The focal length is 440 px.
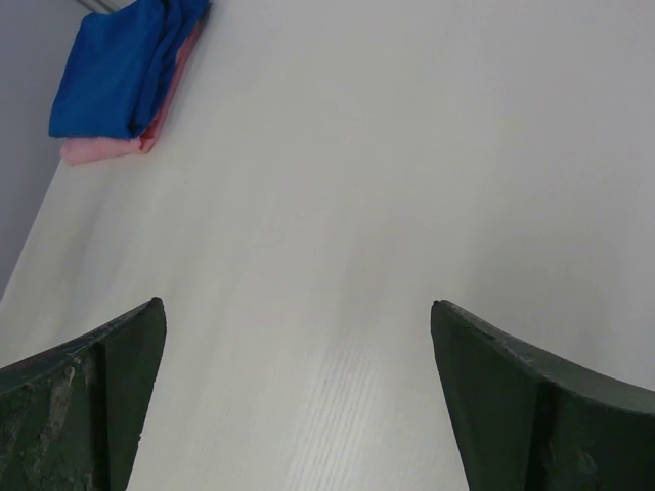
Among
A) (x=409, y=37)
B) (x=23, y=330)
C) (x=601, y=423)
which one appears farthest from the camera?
(x=23, y=330)

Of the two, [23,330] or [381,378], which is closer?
[381,378]

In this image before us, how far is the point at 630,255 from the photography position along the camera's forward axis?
0.237m

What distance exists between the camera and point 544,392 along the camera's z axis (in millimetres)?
81

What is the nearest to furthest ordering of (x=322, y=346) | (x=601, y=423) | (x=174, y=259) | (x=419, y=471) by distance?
1. (x=601, y=423)
2. (x=419, y=471)
3. (x=322, y=346)
4. (x=174, y=259)

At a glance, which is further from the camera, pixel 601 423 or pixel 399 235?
pixel 399 235

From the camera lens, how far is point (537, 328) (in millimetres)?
249

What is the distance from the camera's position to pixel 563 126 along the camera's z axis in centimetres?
27.9

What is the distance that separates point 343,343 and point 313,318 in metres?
0.033

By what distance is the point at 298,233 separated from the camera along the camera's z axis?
14.55 inches

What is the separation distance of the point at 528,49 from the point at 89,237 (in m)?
0.538

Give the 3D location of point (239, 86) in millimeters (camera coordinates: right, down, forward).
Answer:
(-98, -177, 489)

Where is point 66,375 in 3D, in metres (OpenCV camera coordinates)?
(-0.051, 0.026, 0.084)

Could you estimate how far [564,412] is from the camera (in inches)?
2.95

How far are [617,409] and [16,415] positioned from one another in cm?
9.2

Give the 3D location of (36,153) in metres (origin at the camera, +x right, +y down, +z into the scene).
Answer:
(-0.507, -0.159, 0.744)

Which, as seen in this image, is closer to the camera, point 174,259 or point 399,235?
point 399,235

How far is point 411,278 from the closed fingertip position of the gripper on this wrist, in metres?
0.165

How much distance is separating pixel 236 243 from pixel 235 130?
0.441ft

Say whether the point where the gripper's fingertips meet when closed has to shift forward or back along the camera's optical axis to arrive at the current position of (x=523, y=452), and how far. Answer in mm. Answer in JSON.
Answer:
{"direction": "back", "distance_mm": 60}

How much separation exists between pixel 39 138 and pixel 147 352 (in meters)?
0.794

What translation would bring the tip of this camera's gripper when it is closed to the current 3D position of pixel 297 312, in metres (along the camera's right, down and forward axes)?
(-0.014, 0.031, 0.194)

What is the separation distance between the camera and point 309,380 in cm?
31.7

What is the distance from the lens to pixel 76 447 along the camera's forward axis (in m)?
0.087

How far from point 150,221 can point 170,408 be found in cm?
21.7

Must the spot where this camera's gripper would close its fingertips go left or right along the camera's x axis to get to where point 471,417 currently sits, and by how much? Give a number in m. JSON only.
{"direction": "right", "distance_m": 0.047}

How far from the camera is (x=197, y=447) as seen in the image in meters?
0.355
